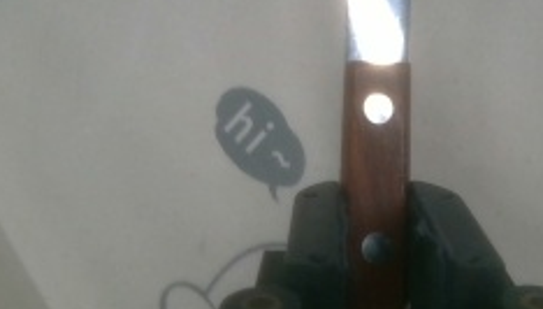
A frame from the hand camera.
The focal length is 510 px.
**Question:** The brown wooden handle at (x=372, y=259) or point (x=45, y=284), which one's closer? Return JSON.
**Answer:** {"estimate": "brown wooden handle at (x=372, y=259)"}

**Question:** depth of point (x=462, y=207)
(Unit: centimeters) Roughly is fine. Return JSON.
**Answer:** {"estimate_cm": 8}

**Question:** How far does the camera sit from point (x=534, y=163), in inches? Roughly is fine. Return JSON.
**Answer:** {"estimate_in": 5}

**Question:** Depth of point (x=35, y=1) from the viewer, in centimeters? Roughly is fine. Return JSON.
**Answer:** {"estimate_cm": 17}

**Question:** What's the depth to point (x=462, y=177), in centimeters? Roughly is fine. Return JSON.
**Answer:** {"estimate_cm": 12}

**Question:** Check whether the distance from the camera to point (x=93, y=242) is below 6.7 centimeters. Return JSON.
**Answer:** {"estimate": false}

